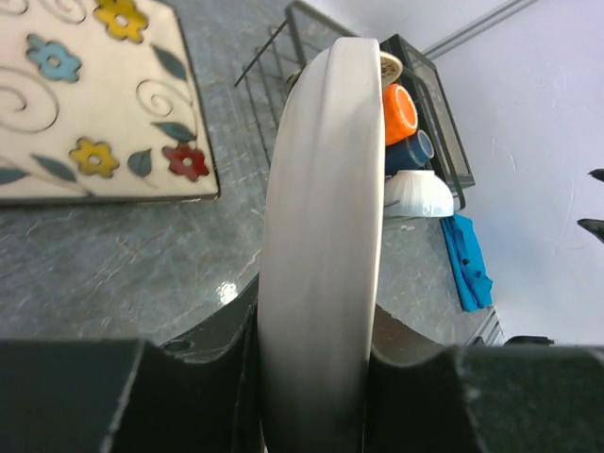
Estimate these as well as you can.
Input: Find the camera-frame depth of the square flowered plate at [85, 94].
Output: Depth: 288 mm.
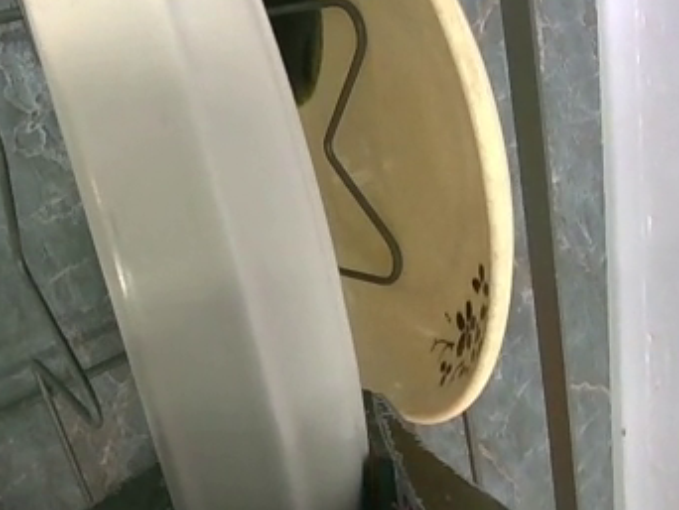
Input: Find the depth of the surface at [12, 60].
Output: Depth: 236 mm.
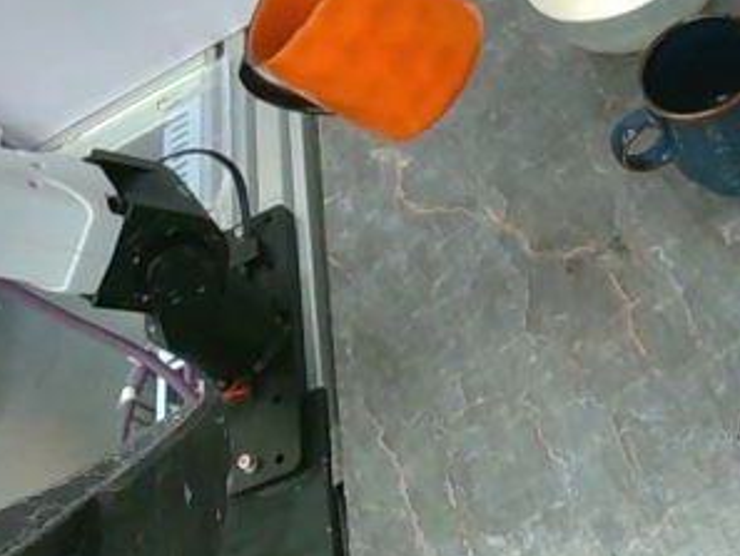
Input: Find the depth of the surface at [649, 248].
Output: Depth: 509 mm.
